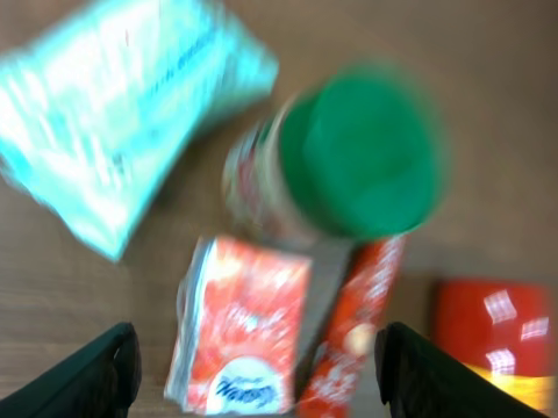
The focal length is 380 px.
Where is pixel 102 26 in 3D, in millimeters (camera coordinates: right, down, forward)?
(-76, -79, 159)

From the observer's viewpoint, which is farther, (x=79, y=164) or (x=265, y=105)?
(x=265, y=105)

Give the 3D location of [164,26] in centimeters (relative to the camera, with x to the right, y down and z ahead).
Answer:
(-5.2, -8.3, 16.8)

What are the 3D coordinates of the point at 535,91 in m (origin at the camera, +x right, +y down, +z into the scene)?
(0.260, -0.120, 0.391)

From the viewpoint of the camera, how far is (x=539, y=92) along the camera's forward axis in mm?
396

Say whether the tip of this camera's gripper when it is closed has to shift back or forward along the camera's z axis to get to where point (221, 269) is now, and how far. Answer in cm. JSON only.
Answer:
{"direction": "forward", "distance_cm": 7.3}

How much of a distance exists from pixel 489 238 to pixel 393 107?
21.3 centimetres

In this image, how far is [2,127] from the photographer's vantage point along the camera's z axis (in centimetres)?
13.6

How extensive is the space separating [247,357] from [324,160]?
0.095 meters

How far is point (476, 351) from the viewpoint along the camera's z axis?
0.717 ft

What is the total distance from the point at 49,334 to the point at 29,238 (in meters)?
0.041

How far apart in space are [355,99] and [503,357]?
0.170 meters

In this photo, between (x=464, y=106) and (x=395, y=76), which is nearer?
(x=395, y=76)

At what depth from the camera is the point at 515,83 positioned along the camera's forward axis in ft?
1.227

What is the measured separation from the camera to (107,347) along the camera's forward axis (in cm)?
7.7

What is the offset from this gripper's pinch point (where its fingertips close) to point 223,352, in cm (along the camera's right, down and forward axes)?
(-1.9, 2.8, 6.8)

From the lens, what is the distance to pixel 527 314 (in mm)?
216

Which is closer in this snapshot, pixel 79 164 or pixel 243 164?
pixel 79 164

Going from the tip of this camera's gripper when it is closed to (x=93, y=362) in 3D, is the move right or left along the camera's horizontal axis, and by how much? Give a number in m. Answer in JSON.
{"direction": "left", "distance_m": 0.031}

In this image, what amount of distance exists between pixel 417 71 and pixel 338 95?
19.6cm

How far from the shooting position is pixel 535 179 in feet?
1.192

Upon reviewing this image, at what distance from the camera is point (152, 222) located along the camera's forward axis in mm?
181

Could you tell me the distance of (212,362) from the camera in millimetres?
160

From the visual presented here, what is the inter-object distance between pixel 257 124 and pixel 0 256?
0.141 metres

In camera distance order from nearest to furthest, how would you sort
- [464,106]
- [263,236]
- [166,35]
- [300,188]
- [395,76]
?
[300,188], [166,35], [263,236], [395,76], [464,106]

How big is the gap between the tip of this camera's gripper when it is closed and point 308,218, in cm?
6.3

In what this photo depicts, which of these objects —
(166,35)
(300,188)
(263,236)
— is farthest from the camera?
(263,236)
